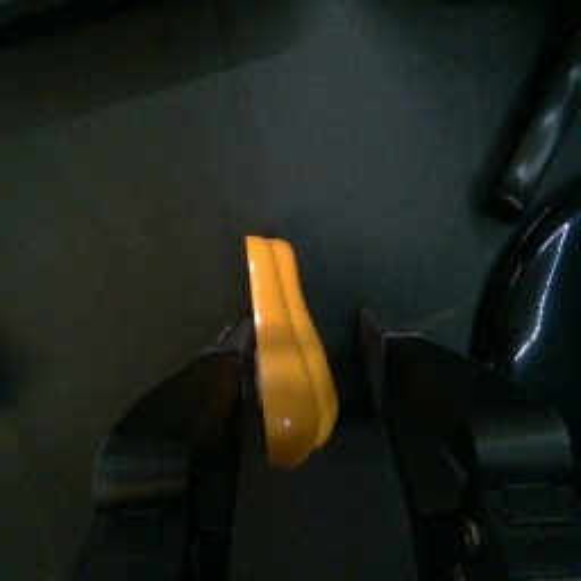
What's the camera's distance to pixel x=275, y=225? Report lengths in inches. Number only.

5.5

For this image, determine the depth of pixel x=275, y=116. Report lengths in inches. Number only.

5.3

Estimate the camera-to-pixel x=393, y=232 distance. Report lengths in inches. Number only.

5.6

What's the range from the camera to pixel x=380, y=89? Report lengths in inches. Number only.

5.3

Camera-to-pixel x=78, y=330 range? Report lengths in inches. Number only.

5.5

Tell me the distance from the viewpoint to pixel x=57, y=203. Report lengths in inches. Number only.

5.3

